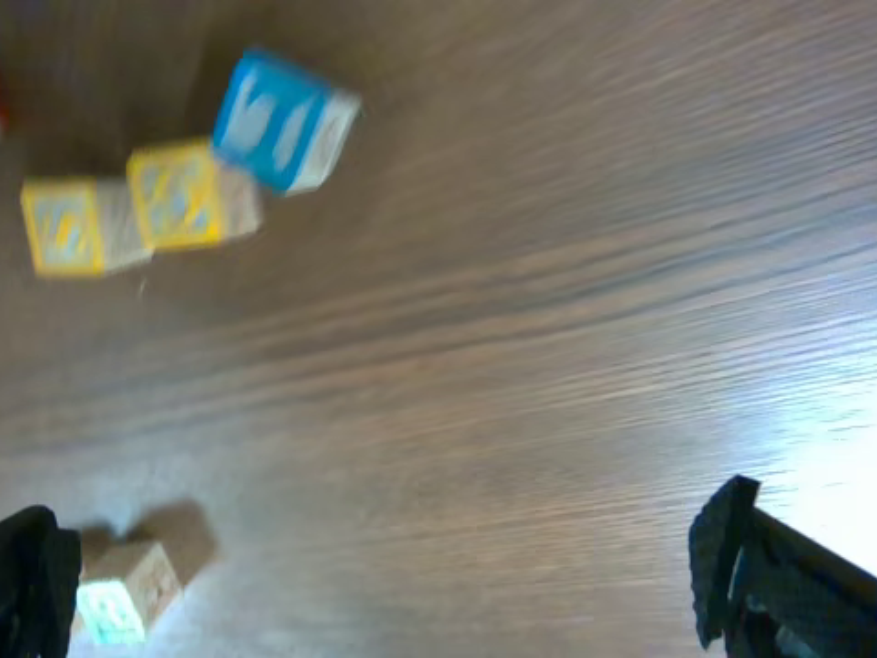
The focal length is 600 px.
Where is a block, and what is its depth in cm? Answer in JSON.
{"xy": [284, 119], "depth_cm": 17.9}
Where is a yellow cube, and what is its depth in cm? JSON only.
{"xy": [196, 198], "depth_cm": 19.4}
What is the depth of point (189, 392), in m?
0.25
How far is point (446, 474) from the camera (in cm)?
23.0
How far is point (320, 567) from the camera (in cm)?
26.0
